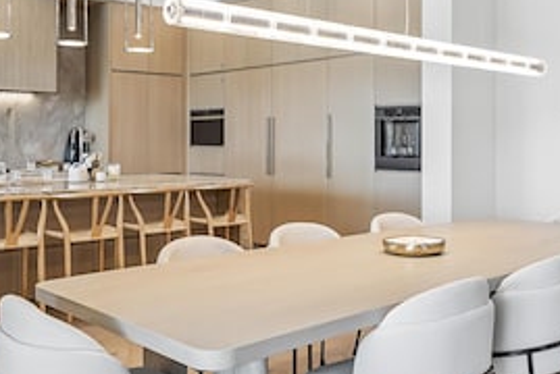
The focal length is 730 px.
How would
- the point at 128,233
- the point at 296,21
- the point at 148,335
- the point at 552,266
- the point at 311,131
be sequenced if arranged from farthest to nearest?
the point at 311,131, the point at 128,233, the point at 296,21, the point at 552,266, the point at 148,335

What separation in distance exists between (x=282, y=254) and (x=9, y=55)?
539 centimetres

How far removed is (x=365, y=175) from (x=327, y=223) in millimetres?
695

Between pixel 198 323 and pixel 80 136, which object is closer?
pixel 198 323

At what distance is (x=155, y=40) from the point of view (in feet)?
28.2

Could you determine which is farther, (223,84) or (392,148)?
(223,84)

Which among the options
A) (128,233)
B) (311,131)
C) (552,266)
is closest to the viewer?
(552,266)

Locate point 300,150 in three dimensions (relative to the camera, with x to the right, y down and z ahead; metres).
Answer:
(0.23, -0.37, 7.38)

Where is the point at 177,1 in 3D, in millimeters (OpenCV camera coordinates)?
(-337, -629, 2514)

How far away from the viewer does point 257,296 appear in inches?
92.2

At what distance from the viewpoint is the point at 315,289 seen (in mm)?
2426

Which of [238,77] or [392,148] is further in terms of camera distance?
[238,77]

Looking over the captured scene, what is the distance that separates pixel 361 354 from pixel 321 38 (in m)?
1.54

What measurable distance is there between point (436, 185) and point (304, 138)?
6.36ft

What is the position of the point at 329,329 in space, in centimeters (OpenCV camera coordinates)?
(14, 40, 203)

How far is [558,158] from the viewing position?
5.63 meters

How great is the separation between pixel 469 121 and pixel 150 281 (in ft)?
12.5

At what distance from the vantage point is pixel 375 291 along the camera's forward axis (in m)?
2.37

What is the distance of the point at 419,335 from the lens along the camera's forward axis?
6.57ft

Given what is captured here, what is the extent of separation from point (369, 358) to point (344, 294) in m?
0.34

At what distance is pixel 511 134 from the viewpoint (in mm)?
5940

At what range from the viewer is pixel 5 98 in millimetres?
8033

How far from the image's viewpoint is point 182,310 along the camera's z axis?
217cm
